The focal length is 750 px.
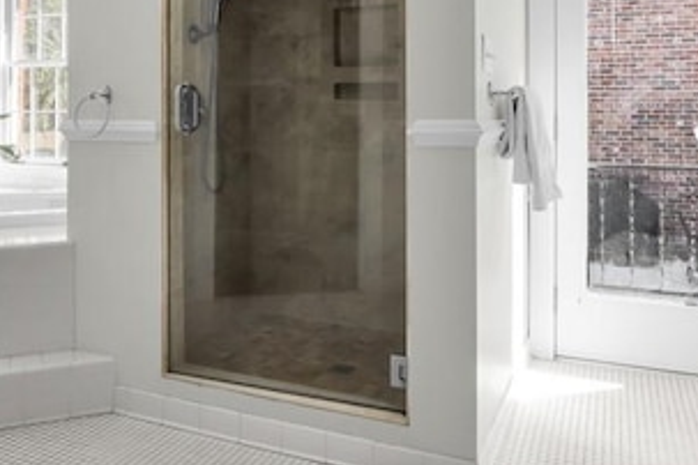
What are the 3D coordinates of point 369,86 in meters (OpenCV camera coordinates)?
(0.07, -0.49, 2.46)

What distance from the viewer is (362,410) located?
2506mm

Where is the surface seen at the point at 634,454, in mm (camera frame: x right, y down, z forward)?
(928, 713, 2669)

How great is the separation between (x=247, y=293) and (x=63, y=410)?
0.80 metres

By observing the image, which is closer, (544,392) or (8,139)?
(544,392)

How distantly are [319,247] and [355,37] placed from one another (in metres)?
0.74

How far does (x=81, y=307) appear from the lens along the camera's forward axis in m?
2.86

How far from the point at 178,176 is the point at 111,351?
0.71 meters

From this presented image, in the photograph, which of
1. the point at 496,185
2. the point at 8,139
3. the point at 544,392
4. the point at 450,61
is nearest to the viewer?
the point at 450,61

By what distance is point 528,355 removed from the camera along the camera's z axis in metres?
3.66

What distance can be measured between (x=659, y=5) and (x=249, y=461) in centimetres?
250

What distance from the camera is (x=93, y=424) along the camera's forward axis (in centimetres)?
274

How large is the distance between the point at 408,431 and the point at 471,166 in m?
0.84

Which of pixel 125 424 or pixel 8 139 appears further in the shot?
pixel 8 139

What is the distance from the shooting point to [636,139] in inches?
134

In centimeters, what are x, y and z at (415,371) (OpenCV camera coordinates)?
(20, 42, 241)

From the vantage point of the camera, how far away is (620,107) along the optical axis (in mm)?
3388

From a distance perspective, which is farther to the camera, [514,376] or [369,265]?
[514,376]

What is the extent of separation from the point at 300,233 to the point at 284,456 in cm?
74

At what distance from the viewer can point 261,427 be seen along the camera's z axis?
104 inches

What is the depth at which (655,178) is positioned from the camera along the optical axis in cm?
340

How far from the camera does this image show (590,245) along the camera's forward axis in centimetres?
354

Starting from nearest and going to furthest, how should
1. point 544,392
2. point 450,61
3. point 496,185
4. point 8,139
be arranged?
1. point 450,61
2. point 496,185
3. point 544,392
4. point 8,139
